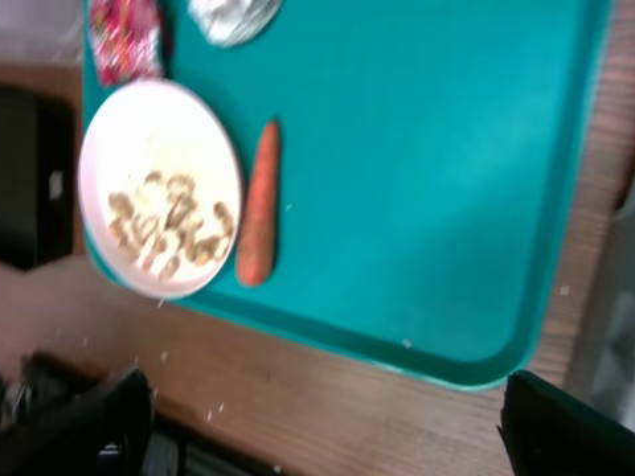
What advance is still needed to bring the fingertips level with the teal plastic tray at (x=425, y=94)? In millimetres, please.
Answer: approx. 230 mm
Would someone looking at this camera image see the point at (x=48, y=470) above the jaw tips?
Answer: no
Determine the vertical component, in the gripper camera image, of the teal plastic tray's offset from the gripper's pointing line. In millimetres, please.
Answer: up 38 mm
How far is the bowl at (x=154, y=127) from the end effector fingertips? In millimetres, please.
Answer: approx. 343 mm
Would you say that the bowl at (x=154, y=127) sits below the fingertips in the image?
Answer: no
